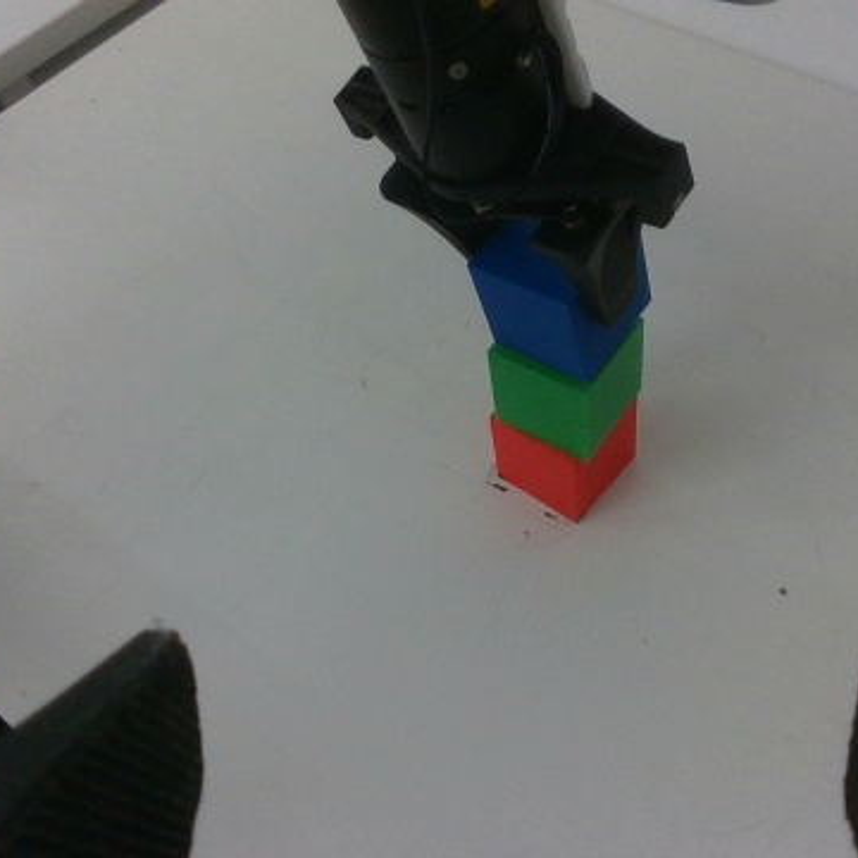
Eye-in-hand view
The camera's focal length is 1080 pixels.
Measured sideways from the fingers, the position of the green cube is 31 millimetres to the right.
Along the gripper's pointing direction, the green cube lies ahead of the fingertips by 336 millimetres.
